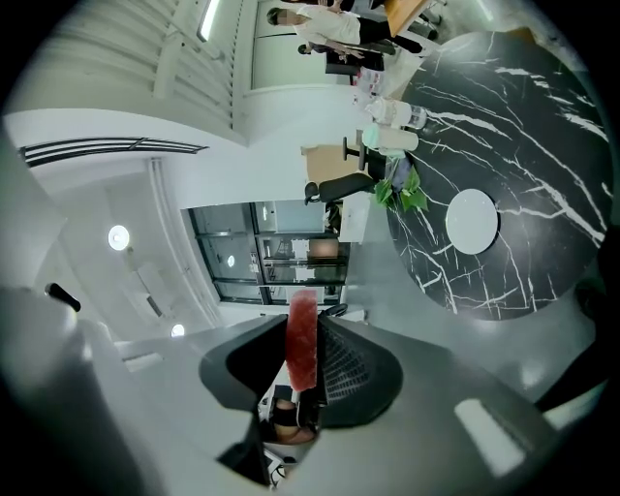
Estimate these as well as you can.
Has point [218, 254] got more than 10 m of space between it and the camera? No
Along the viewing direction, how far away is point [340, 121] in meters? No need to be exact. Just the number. 2.4
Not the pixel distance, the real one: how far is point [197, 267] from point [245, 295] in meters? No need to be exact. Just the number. 2.0
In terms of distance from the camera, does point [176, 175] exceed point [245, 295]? No
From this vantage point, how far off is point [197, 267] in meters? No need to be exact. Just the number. 3.9
